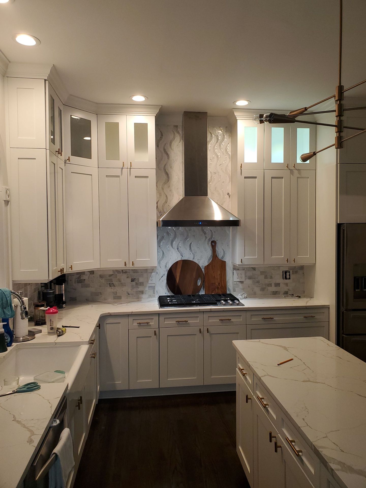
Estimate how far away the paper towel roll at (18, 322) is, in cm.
236.3
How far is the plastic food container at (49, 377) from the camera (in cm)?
183.9
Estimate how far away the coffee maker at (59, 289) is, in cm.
339.8
